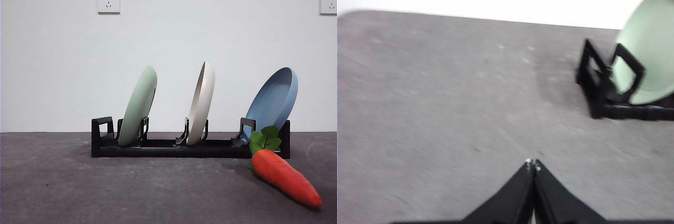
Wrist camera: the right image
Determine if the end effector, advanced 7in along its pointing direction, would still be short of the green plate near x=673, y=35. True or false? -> true
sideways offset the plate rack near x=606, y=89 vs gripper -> Close to 9.9cm right.
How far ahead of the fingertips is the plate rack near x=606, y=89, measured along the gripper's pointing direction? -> 24.0cm in the pointing direction.
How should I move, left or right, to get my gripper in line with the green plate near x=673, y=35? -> The answer is right.
